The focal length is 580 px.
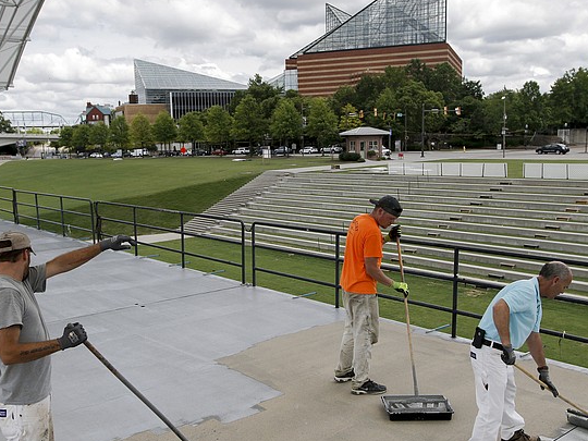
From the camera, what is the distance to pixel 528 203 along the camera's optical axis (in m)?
23.0

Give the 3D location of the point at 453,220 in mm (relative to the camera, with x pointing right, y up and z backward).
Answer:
(6225, -11, -22942)

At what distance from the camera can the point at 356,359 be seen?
5.26 meters

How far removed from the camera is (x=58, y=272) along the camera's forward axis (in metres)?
3.52

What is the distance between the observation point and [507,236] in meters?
19.9

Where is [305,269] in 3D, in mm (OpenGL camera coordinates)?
(330, -1466, -17190)

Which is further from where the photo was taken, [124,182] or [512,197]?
[124,182]

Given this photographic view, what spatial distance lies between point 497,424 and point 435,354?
2.40 metres

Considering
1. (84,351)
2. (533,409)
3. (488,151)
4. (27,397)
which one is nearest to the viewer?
(27,397)

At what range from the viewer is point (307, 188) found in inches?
1284

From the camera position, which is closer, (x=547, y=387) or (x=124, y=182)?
(x=547, y=387)

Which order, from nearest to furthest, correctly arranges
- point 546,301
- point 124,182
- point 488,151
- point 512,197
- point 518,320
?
1. point 518,320
2. point 546,301
3. point 512,197
4. point 124,182
5. point 488,151

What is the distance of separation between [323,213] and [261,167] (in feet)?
74.6

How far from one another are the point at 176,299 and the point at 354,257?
432cm

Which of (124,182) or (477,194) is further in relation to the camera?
(124,182)

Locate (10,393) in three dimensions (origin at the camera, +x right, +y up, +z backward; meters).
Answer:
(-1.50, -0.92, -2.95)

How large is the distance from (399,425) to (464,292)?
10.8 m

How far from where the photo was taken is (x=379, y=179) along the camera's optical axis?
31.6m

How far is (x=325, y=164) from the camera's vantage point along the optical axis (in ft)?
165

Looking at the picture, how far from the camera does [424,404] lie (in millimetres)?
4886

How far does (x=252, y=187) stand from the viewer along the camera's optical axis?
3547 cm

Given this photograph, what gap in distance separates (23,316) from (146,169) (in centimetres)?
5508

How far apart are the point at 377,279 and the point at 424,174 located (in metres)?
27.8
